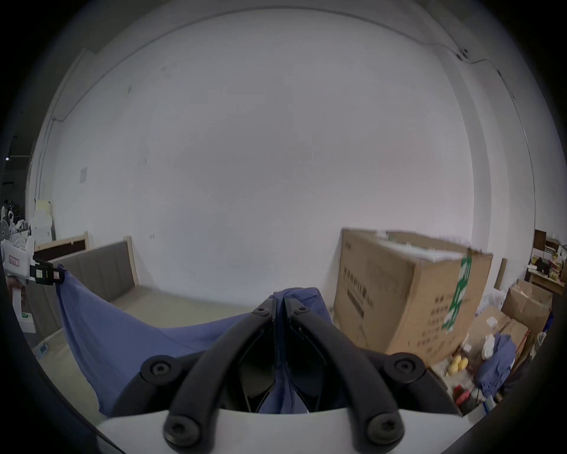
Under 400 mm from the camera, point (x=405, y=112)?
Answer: no
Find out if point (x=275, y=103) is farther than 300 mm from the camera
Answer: yes
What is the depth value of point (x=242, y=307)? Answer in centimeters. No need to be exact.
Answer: 94 cm
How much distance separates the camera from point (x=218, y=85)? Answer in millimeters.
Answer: 823 mm
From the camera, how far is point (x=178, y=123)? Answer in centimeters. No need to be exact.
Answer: 86 cm
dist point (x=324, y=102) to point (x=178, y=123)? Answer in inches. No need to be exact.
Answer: 38 in
